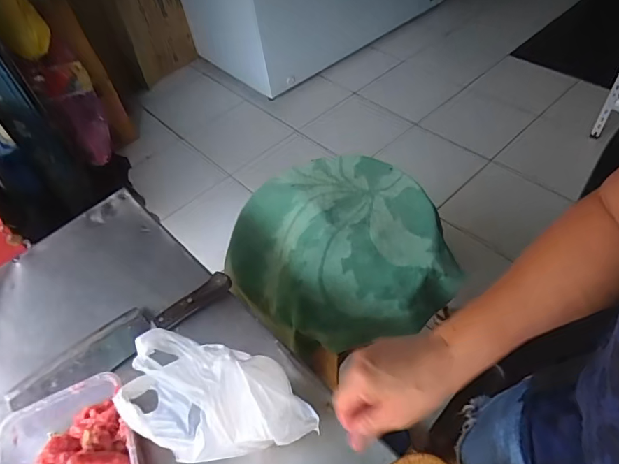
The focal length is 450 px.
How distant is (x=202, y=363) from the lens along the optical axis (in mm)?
489

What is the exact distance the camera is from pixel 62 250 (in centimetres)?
86.4

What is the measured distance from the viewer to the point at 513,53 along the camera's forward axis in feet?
7.789

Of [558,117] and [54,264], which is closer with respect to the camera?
[54,264]

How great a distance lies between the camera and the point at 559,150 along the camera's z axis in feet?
6.034

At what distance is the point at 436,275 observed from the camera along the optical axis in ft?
2.974

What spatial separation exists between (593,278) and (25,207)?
1832 mm

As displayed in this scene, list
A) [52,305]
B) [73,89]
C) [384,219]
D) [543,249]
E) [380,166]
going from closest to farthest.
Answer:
1. [543,249]
2. [52,305]
3. [384,219]
4. [380,166]
5. [73,89]

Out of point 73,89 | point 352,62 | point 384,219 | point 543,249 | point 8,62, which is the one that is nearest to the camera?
point 543,249

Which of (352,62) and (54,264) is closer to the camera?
(54,264)

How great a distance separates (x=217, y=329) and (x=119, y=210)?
0.375m

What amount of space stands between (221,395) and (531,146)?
71.55 inches

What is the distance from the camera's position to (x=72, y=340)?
74.7 cm

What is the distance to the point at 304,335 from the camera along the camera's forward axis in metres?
0.889

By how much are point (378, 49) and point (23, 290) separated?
86.19 inches

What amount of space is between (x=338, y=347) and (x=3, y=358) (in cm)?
56.8

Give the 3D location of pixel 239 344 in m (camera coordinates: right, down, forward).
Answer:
(-0.110, 0.179, 0.718)

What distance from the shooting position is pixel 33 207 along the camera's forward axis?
5.598ft

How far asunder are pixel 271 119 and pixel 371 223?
140.7cm

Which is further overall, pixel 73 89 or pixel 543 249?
pixel 73 89

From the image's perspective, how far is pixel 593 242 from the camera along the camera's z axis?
36.8 centimetres

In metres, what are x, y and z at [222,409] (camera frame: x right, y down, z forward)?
(-0.096, 0.195, 0.501)

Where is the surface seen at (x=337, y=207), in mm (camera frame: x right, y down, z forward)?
(64, -56, 1001)
